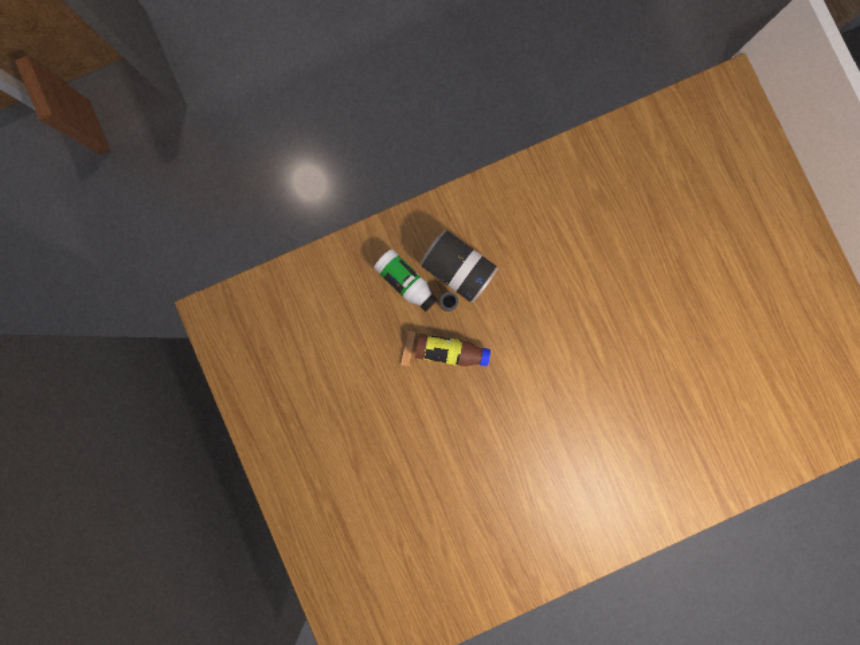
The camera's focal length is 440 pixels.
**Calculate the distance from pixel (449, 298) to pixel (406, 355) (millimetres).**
Around 123 mm

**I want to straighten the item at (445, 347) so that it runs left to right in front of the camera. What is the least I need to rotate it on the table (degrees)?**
Around 10°

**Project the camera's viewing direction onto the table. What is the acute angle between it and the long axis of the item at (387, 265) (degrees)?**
Around 50°

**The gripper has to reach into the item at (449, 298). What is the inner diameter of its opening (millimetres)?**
Around 22 mm

